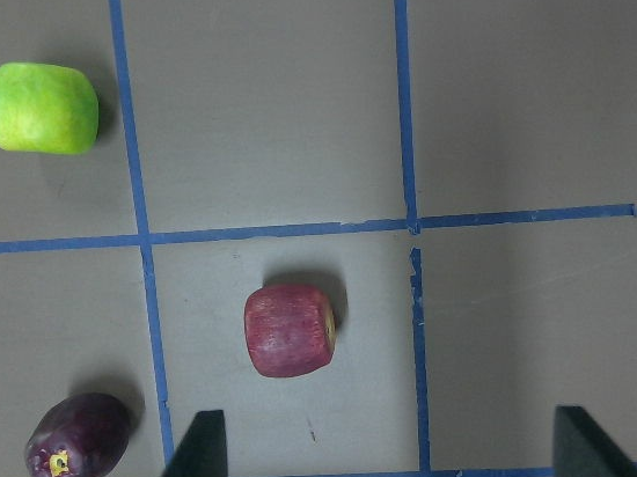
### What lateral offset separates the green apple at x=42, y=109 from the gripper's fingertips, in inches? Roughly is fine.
Best guess: 10 inches left.

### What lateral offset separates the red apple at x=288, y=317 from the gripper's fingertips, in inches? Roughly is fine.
Best guess: 2 inches left.

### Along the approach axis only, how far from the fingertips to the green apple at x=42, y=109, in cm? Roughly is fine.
Looks like 26 centimetres.

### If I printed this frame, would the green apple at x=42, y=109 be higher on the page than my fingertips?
Yes.

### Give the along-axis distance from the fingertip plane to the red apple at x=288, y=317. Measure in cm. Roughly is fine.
The red apple at x=288, y=317 is 26 centimetres ahead.

